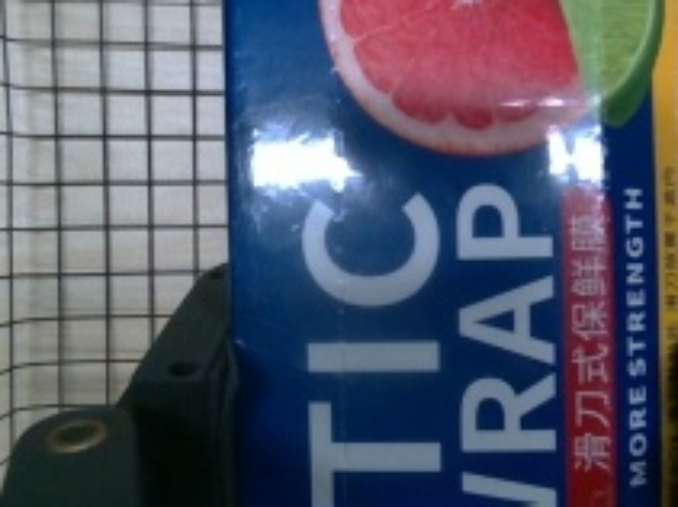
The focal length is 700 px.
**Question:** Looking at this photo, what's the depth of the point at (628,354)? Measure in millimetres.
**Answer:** 72

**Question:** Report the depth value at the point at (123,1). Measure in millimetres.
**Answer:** 200

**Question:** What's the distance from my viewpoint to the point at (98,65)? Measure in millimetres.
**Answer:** 200

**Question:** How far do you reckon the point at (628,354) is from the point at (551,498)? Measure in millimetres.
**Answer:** 17

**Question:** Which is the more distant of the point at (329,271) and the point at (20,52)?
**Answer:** point at (20,52)

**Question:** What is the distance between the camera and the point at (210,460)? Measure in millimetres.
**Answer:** 70

